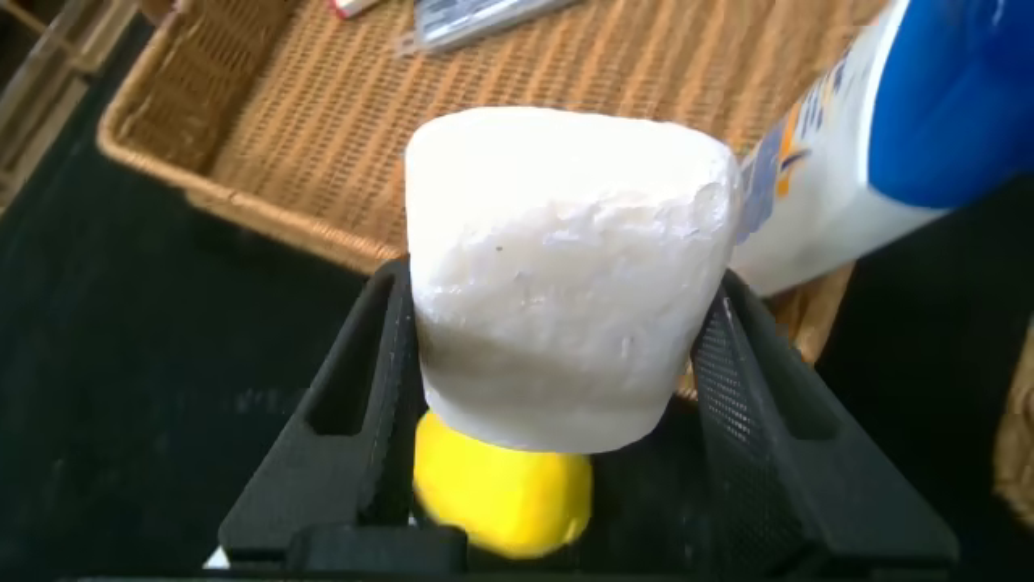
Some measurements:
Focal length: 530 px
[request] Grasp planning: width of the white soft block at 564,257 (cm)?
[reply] 6.2 centimetres
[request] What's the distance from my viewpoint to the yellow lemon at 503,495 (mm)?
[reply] 200 millimetres
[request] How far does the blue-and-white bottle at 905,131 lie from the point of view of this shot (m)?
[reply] 0.105 metres
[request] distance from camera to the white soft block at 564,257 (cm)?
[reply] 9.9 centimetres
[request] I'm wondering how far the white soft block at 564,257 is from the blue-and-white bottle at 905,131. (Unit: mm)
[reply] 75 millimetres
